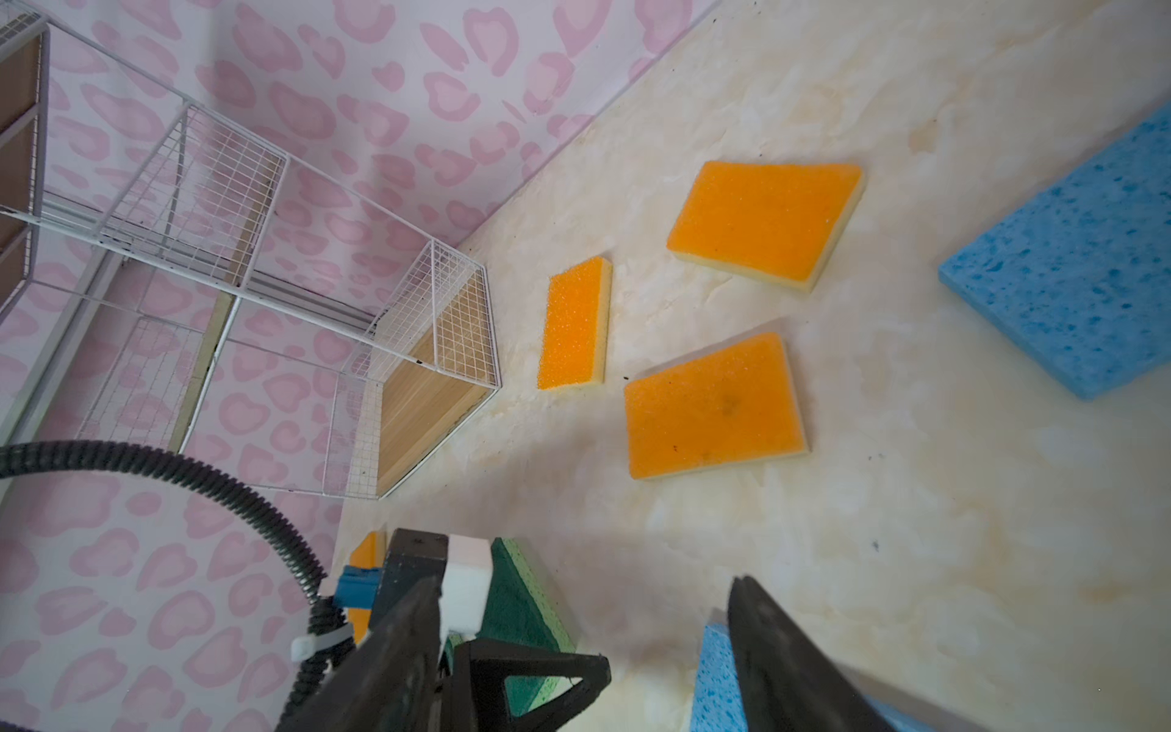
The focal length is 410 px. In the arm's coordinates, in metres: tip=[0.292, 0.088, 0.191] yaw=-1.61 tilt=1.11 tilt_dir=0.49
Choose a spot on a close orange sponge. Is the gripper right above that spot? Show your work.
Close orange sponge: pixel (575, 318)
Where the gripper would land: (826, 577)
Error right in the picture ~ -0.160 m
Error up in the picture ~ 0.201 m
Picture right, in the arm's axes = (cos(yaw), sin(yaw)) = (cos(-1.61), sin(-1.61)) = (-0.039, -0.999)
Picture up, in the arm's axes = (-sin(yaw), cos(yaw)) = (0.999, -0.039)
Move = error right * picture right + error up * picture up = -0.160 * (-0.039, -0.999) + 0.201 * (0.999, -0.039) = (0.207, 0.152) m
New position = tip + move = (0.292, 0.088) + (0.207, 0.152) = (0.499, 0.240) m
Distance to move = sqrt(0.207**2 + 0.152**2) = 0.257 m
Lined up (within 0.02 m)? 0.257 >= 0.02, so no
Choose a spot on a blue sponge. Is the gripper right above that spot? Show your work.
Blue sponge: pixel (1067, 272)
Where the gripper would land: (826, 577)
Error right in the picture ~ 0.121 m
Error up in the picture ~ 0.110 m
Picture right, in the arm's axes = (cos(yaw), sin(yaw)) = (cos(-1.61), sin(-1.61)) = (-0.039, -0.999)
Picture up, in the arm's axes = (-sin(yaw), cos(yaw)) = (0.999, -0.039)
Move = error right * picture right + error up * picture up = 0.121 * (-0.039, -0.999) + 0.110 * (0.999, -0.039) = (0.105, -0.125) m
New position = tip + move = (0.292, 0.088) + (0.105, -0.125) = (0.397, -0.037) m
Distance to move = sqrt(0.105**2 + (-0.125)**2) = 0.163 m
Lined up (within 0.02 m)? 0.163 >= 0.02, so no
